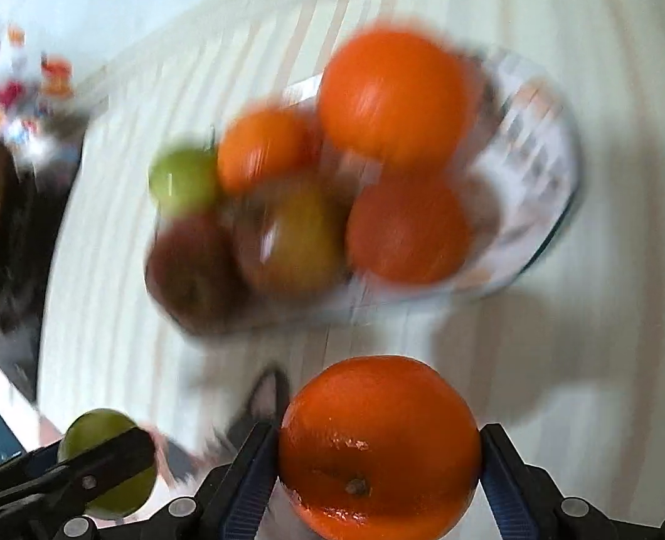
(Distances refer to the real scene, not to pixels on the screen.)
point <566, 345> / point <403, 537> distance - 0.124 m.
point <274, 534> depth - 0.201 m.
point <566, 345> distance from lens - 0.156 m.
point <473, 37> or point <403, 537> farther away - Point <473, 37>.
lens-to-point <241, 379> distance - 0.238 m.
